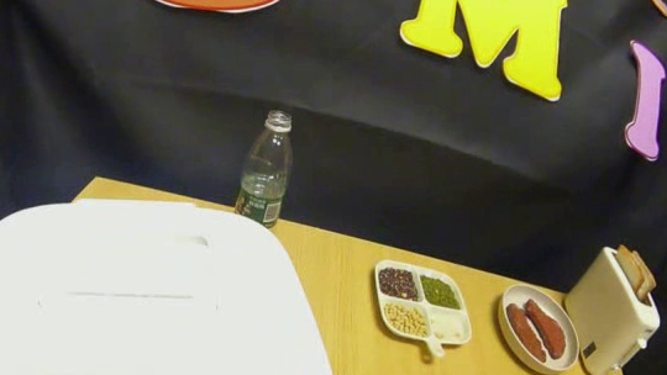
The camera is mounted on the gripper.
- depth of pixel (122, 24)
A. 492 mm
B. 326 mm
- A. 492 mm
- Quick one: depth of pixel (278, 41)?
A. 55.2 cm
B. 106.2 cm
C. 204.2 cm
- A. 55.2 cm
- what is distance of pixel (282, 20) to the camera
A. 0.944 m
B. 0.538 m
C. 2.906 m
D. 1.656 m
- B. 0.538 m
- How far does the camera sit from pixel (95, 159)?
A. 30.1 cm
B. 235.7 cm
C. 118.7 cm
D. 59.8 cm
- D. 59.8 cm
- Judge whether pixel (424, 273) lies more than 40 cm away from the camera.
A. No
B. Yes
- B. Yes
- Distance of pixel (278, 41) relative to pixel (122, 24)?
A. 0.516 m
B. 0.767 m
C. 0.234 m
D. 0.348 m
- C. 0.234 m
